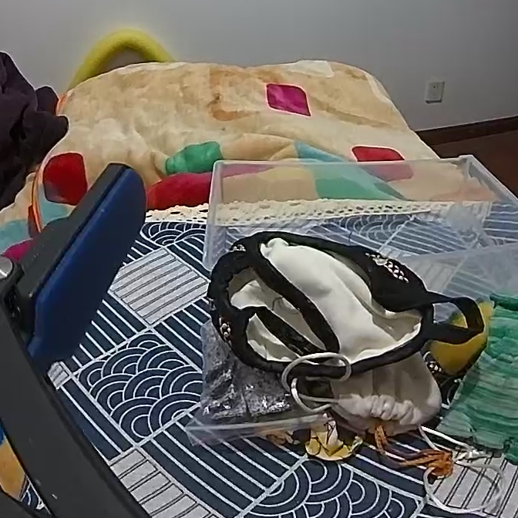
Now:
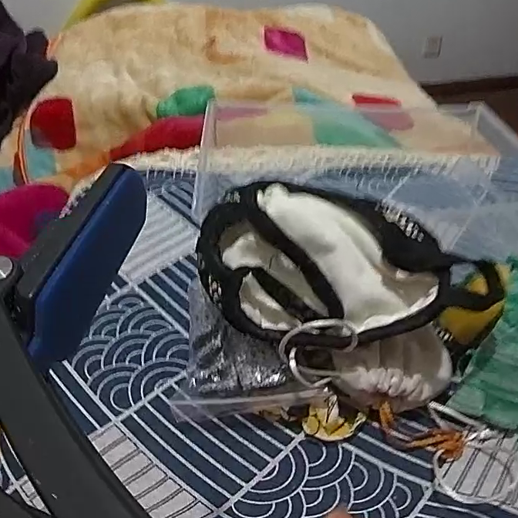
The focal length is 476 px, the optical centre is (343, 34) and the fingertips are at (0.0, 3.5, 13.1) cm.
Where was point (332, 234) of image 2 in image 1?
[328, 279]
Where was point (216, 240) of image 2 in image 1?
[225, 286]
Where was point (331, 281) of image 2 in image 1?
[328, 320]
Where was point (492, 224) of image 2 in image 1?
[483, 265]
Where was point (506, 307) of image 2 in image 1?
[489, 340]
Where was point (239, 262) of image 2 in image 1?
[245, 304]
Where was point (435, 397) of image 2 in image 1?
[425, 422]
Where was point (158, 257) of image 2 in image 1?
[172, 302]
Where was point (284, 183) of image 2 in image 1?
[286, 235]
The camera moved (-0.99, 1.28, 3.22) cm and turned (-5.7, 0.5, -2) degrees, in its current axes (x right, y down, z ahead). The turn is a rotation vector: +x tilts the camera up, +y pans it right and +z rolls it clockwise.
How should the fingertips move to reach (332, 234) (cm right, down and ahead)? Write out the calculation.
Same point in image 1: (328, 279)
Lens distortion: too large to triangulate
Estimated depth ≈ 22.7 cm
Right of the camera ≈ -0.6 cm
Down from the camera ≈ 10.2 cm
From the fingertips = (right, down, depth) − fingertips = (-0.6, 10.2, 22.7) − (0.0, 3.5, 13.1) = (-0.6, 6.7, 9.6) cm
Between the fingers? no
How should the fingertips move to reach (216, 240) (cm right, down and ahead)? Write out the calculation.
Same point in image 1: (225, 286)
Lens distortion: too large to triangulate
Estimated depth ≈ 19.6 cm
Right of the camera ≈ -5.8 cm
Down from the camera ≈ 9.4 cm
From the fingertips = (right, down, depth) − fingertips = (-5.8, 9.4, 19.6) − (0.0, 3.5, 13.1) = (-5.8, 5.9, 6.5) cm
Between the fingers? no
